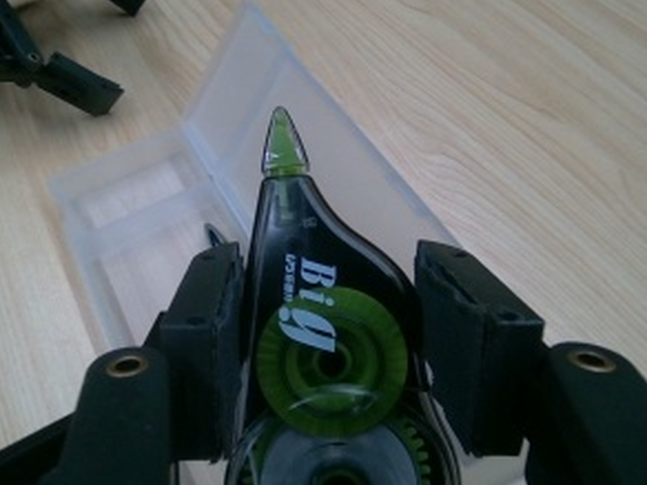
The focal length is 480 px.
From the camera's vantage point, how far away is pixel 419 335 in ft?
0.31

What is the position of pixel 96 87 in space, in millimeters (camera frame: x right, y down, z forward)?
(-124, -85, 254)

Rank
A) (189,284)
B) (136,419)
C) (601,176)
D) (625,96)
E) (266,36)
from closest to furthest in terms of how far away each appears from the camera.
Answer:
(136,419)
(189,284)
(266,36)
(601,176)
(625,96)

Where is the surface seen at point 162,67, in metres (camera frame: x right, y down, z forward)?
(-0.100, -0.110, 0.294)

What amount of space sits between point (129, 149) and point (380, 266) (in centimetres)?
19.3

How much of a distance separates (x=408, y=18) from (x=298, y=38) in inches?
2.96

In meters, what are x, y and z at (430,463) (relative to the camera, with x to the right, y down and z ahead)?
(0.019, 0.039, 0.087)

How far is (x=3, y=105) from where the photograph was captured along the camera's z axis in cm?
27.5

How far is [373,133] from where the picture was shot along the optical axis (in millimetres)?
271

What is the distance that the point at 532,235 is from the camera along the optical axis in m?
0.24

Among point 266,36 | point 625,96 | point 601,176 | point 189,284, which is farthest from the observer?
point 625,96

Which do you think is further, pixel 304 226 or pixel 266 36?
pixel 266 36

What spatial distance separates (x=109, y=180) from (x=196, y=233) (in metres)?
0.06

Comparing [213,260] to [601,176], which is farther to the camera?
[601,176]

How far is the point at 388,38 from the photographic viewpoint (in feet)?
1.02

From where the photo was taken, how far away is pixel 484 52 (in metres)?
0.31

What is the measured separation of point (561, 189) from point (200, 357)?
0.24 meters

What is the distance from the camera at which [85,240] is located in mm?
231

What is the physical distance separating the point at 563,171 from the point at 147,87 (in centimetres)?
24.1

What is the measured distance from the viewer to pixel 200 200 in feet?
0.80

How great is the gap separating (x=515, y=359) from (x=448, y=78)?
25.4 centimetres

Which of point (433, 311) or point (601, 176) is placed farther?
point (601, 176)

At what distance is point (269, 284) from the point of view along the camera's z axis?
93mm
